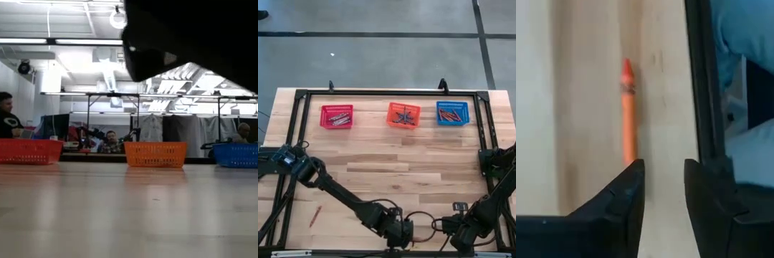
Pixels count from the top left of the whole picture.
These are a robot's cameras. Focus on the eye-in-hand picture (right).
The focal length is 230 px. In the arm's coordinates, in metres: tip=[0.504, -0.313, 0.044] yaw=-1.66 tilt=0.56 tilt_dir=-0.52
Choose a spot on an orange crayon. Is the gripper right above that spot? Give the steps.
Orange crayon: pixel (628, 115)
Where the gripper would land: (644, 170)
Gap right in the picture: about -0.012 m
Gap up in the picture: about 0.034 m
Picture right, in the arm's axes = (cos(yaw), sin(yaw)) = (cos(-1.66), sin(-1.66)) = (-0.089, -0.996)
Picture up, in the arm's axes = (-sin(yaw), cos(yaw)) = (0.996, -0.089)
Move = gap right * picture right + gap up * picture up = -0.012 * (-0.089, -0.996) + 0.034 * (0.996, -0.089) = (0.035, 0.009) m
Goal = tip + move = (0.504, -0.313) + (0.035, 0.009) = (0.539, -0.304) m
Distance to move = sqrt(0.035^2 + 0.009^2) = 0.036 m
Lined up (within 0.02 m)? 0.036 >= 0.02, so no
